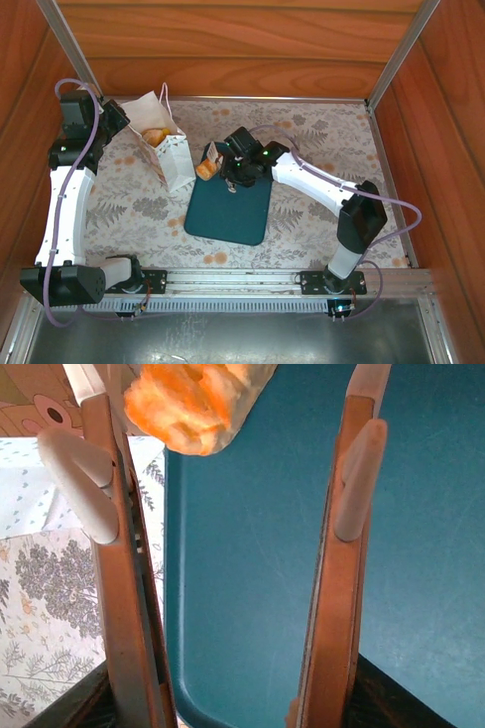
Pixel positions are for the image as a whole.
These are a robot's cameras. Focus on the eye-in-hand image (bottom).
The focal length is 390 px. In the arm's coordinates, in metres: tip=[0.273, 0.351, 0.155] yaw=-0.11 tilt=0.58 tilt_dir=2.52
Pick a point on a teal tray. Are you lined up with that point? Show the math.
Teal tray: pixel (463, 549)
Going straight down, the gripper lands at: (233, 671)
Error right in the picture ≈ 0.050 m
Error up in the picture ≈ 0.010 m
Picture right, in the arm's axes = (cos(yaw), sin(yaw)) = (cos(-0.11), sin(-0.11)) = (0.994, -0.110)
Picture up, in the arm's axes = (-sin(yaw), cos(yaw)) = (0.110, 0.994)
Move = error right · picture right + error up · picture up = 0.050 · (0.994, -0.110) + 0.010 · (0.110, 0.994) = (0.051, 0.004) m
Target = tip + move = (0.273, 0.351) + (0.051, 0.004) = (0.324, 0.355) m
Length of the move = √(0.051² + 0.004²) = 0.051 m
Lined up (within 0.02 m)? 0.051 ≥ 0.02, so no
